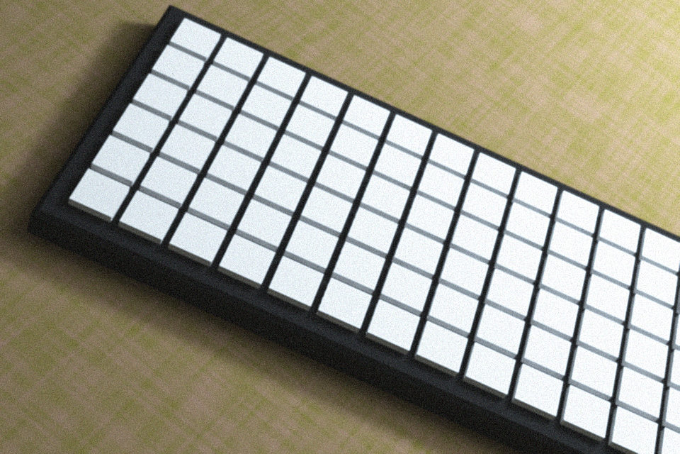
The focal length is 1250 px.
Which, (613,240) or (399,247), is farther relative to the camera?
(613,240)

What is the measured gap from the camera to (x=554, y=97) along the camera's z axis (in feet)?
1.91

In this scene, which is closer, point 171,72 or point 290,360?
point 290,360

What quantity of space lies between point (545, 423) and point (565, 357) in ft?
0.10

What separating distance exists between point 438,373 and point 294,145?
0.11 m

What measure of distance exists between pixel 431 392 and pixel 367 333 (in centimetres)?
3.0

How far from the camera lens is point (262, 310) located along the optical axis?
0.44 m

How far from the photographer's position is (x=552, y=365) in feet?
1.50

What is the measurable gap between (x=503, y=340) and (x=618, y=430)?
0.169 feet

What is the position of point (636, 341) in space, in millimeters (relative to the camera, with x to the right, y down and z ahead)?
(113, 44, 477)

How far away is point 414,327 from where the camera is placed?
448 mm

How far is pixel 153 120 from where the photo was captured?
18.54 inches

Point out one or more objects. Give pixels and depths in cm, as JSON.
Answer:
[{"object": "keyboard", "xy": [377, 245], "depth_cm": 46.7}]

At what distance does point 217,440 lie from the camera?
0.41 m

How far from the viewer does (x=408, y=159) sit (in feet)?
1.64

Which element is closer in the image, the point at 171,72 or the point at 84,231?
the point at 84,231

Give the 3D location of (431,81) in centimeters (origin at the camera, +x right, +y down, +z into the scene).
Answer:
(4.1, -6.5, 56.2)

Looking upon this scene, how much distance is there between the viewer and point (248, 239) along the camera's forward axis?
45.3 cm
